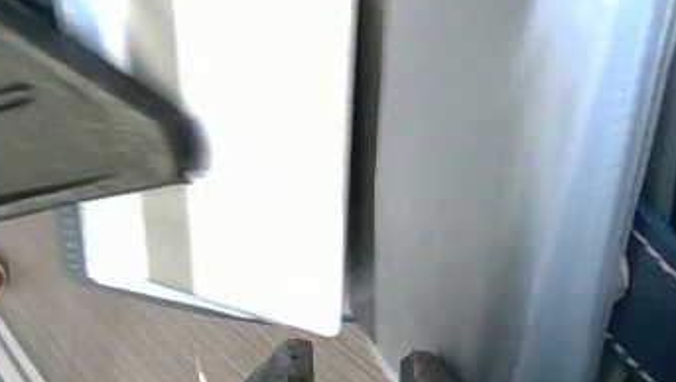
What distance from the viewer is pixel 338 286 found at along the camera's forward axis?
0.17 metres

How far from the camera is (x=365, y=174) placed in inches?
6.36

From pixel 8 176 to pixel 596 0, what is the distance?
13.1 cm

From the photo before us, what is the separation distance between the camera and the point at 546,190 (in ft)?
0.39

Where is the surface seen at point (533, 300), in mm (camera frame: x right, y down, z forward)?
(29, 16, 124)

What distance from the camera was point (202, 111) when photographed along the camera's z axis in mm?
167

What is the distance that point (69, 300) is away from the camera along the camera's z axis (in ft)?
1.73

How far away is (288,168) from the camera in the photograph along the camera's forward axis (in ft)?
0.54

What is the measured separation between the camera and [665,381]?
4.54 inches

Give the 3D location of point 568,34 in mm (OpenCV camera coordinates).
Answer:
(31, -21, 113)

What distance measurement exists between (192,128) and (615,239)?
0.09m

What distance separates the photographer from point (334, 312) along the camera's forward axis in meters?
0.17

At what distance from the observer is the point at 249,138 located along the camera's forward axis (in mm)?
165

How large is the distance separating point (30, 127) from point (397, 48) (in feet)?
0.27

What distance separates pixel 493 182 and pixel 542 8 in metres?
0.03

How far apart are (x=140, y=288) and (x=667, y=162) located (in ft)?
0.39

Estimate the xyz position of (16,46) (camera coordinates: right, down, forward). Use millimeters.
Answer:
(-62, -28, 171)
